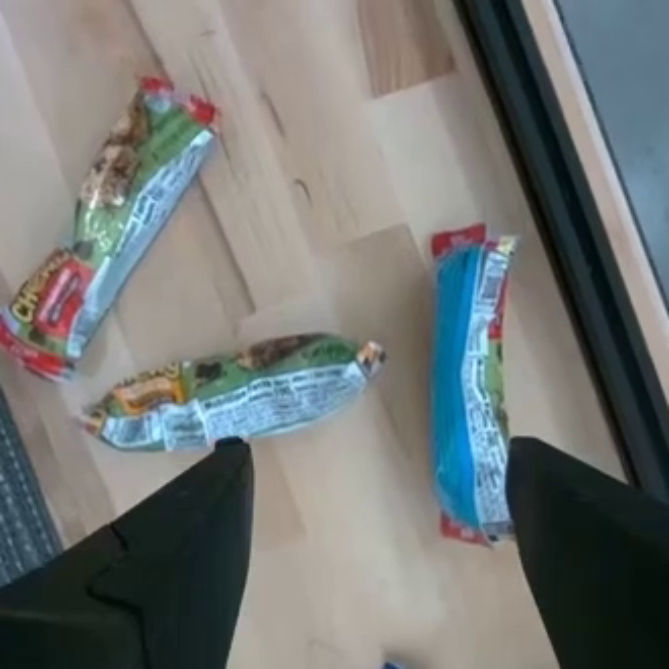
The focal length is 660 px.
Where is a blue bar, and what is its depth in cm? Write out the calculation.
Pixel: (471, 380)
Edges: (470, 540), (474, 242)
Apparent span = √((474 − 470)² + (540 − 242)²) = 298 px
Actual span ≈ 12.2 cm
Distance from the camera = focal length × actual span ÷ apparent span = 660 × 12.2 ÷ 298 = 27.0 cm
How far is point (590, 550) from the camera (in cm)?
8.1
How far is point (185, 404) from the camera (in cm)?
26.3
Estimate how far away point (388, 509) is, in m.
0.29
